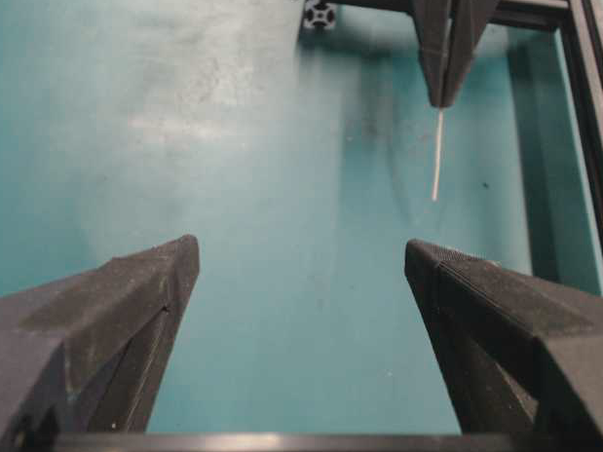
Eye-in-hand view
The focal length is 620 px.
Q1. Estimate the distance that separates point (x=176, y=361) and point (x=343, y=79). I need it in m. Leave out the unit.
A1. 0.198

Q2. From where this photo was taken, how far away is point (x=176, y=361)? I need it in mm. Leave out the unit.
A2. 266

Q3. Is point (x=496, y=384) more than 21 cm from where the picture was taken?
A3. No

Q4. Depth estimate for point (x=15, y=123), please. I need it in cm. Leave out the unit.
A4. 33.8

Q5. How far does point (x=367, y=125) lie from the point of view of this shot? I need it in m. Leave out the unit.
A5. 0.352

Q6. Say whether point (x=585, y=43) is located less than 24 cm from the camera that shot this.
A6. No

